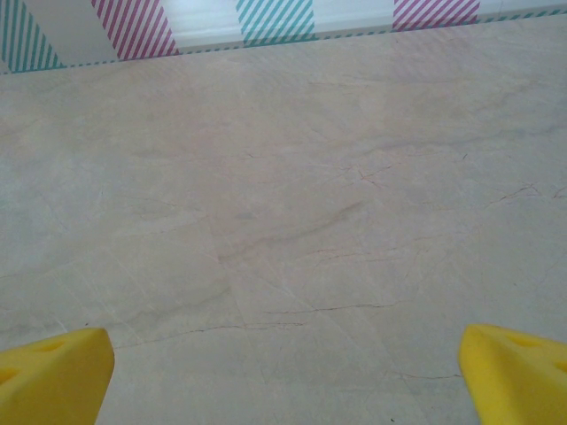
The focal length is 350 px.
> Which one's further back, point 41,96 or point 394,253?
Point 41,96.
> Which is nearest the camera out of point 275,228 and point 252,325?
Point 252,325.
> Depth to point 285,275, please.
19 cm.
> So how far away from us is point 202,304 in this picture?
19 cm.
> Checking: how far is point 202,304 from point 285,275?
5 cm.
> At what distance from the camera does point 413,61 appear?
32 cm.
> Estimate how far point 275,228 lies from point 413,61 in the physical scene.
23 cm.
